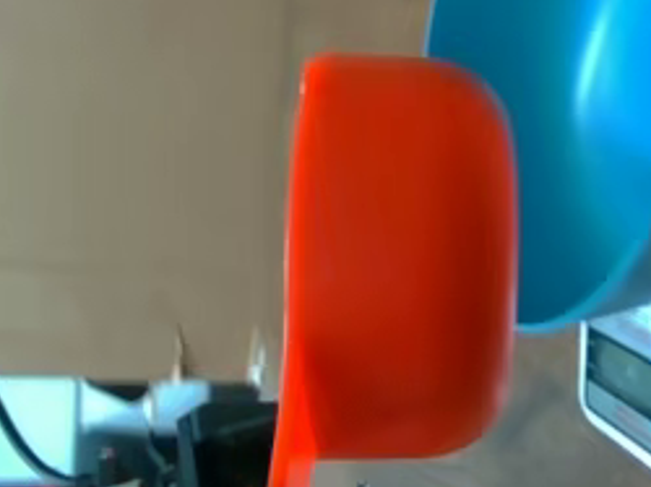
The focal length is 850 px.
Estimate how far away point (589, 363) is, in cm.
37.1
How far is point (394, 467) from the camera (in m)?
0.646
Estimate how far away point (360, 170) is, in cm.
9.5
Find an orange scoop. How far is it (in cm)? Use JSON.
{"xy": [404, 175], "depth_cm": 9.5}
